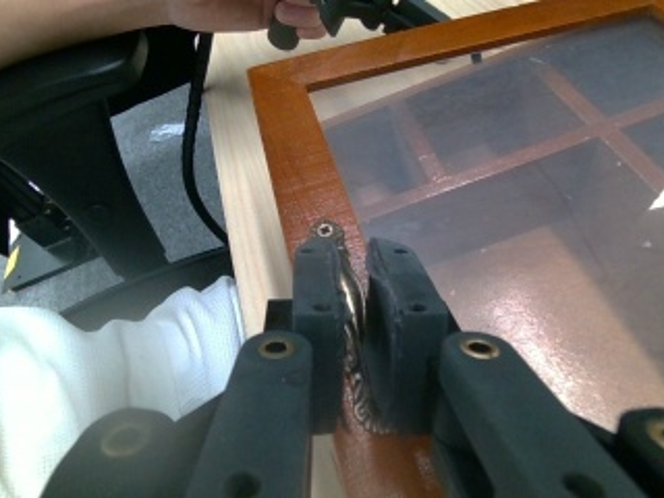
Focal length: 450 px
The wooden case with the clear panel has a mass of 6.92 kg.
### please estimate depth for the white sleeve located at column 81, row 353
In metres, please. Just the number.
0.291

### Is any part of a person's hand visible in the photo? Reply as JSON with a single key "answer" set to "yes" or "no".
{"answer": "yes"}

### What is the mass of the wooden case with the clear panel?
6.92 kg

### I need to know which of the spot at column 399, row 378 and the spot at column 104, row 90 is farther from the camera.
spot at column 104, row 90

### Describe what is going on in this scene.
A dark gripper is closing around an ornate metal handle on a reddish-brown wooden frame with a clear panel, which lies on a light wood table. Divided compartments can be seen through the panel. Someone's arm and some white fabric are visible at the left, with a black chair and grey floor beyond the table.

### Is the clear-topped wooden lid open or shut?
The lid looks shut.

